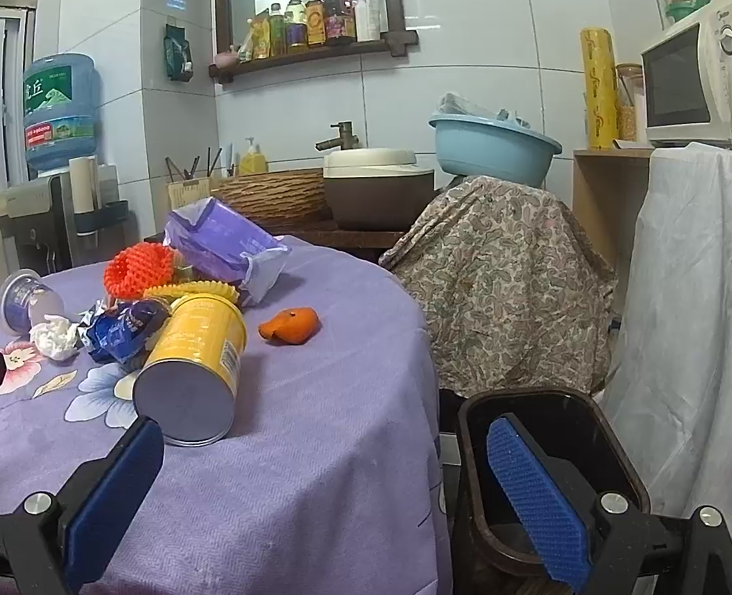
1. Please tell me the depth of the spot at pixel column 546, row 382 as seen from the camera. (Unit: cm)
90.5
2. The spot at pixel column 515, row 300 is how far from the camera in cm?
84.6
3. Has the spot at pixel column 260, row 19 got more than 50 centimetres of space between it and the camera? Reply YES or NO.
YES.
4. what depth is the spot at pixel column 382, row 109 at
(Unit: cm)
124.0
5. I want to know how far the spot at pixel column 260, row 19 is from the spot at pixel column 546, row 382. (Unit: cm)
144.6
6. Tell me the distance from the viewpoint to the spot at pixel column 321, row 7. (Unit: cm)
107.3
